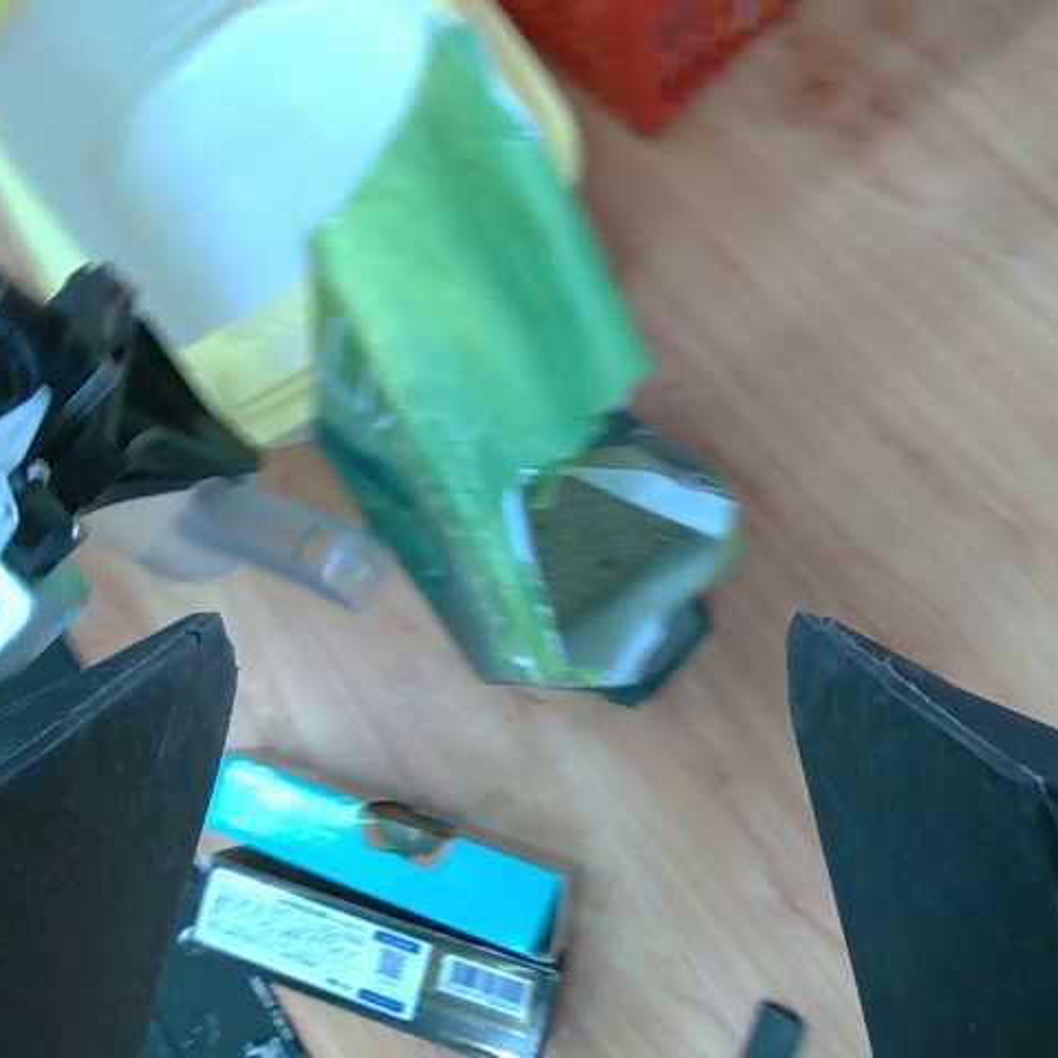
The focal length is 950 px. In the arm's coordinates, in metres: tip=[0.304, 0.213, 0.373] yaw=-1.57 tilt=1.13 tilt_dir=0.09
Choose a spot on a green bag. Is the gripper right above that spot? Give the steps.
Green bag: at (556, 519)
Going straight down, the gripper lands at: (597, 690)
Gap right in the image ≈ -0.012 m
Gap up in the image ≈ 0.054 m
Image right, in the arm's axes = (cos(yaw), sin(yaw)) = (cos(-1.57), sin(-1.57)) = (0.001, -1.000)
Image up, in the arm's axes = (-sin(yaw), cos(yaw)) = (1.000, 0.001)
Move = gap right · image right + gap up · image up = -0.012 · (0.001, -1.000) + 0.054 · (1.000, 0.001) = (0.054, 0.012) m
New position = tip + move = (0.304, 0.213) + (0.054, 0.012) = (0.358, 0.225) m
Distance to move = √(0.054² + 0.012²) = 0.055 m
Lined up (within 0.02 m)? 0.055 ≥ 0.02, so no
